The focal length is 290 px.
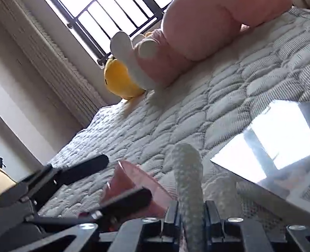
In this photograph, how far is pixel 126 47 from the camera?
33.80 inches

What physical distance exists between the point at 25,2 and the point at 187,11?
7.513 ft

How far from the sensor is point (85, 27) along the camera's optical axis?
240.1 cm

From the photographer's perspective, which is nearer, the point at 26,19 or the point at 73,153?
the point at 73,153

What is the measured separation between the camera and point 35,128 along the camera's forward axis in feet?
7.420

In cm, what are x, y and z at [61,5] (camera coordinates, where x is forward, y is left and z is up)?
(237.0, 88.0, 110.9)

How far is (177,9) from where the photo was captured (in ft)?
2.468

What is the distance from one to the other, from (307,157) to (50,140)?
96.57 inches

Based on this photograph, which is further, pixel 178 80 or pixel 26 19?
pixel 26 19

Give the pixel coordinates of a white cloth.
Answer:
(188,177)

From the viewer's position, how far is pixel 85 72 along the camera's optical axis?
2.512 meters

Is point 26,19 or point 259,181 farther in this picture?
point 26,19

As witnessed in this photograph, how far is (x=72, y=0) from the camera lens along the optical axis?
2338 mm

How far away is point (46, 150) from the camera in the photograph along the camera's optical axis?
2227mm

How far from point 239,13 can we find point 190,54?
0.184 m

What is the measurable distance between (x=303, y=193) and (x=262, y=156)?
0.178 feet

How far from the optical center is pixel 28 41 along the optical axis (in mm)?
2440

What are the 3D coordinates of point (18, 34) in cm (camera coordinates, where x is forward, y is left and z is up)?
(244.0, 132.8, 88.7)
